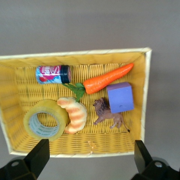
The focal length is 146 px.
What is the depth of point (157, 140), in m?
0.472
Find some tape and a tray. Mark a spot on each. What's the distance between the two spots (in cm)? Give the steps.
Tape: pixel (45, 125), depth: about 45.0 cm
Tray: pixel (76, 53), depth: about 32.2 cm
Gap in the image plane: about 22.4 cm
Depth gap = 45.0 - 32.2 = 12.8 cm
Straight-line distance = sqrt(gap in the image plane^2 + depth gap^2) = sqrt(22.4^2 + 12.8^2) = 25.8 cm
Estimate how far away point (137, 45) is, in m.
0.380
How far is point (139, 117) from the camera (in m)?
0.383
